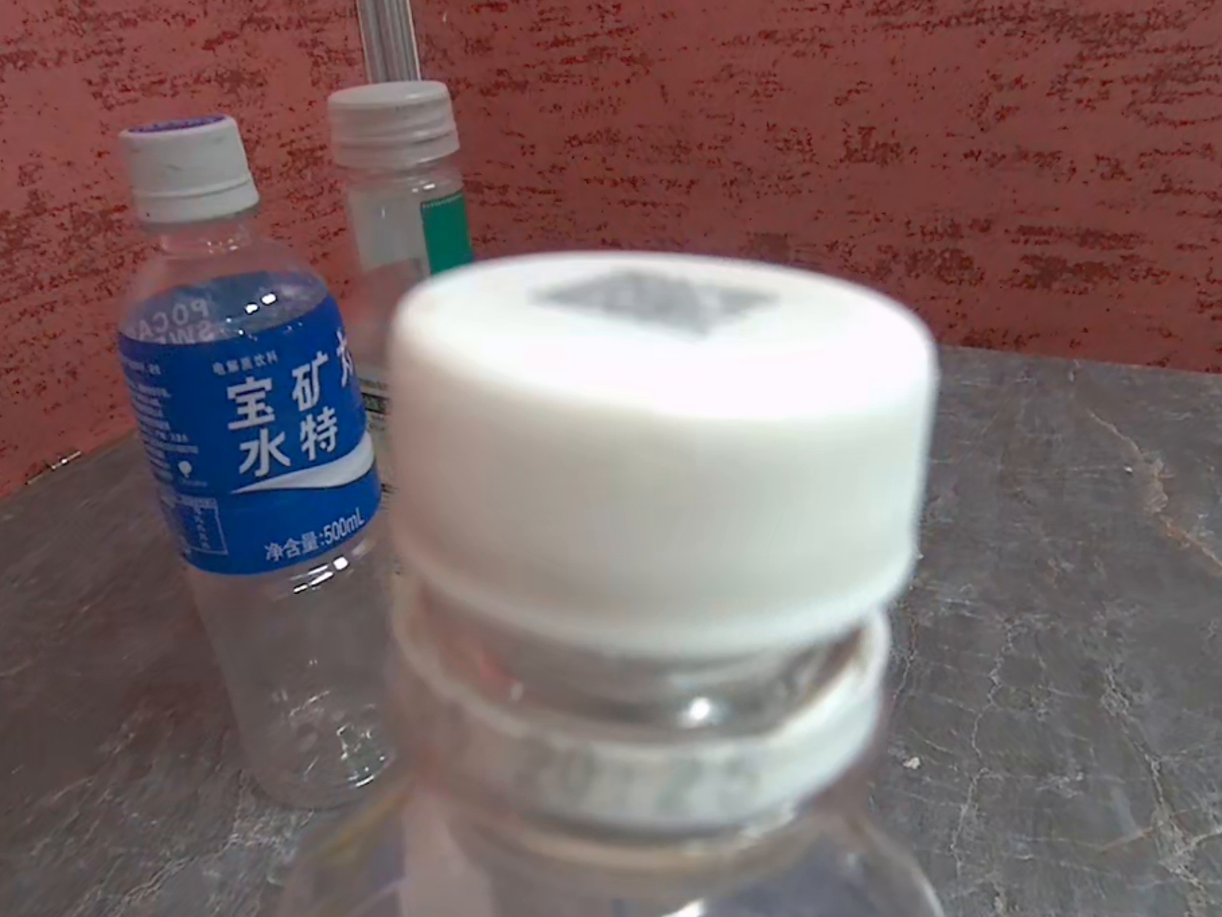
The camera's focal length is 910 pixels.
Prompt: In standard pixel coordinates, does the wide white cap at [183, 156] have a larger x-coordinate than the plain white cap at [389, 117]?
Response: no

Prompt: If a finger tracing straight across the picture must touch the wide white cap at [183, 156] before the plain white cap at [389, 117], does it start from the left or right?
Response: left

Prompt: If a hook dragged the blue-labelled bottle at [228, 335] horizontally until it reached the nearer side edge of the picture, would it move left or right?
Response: left

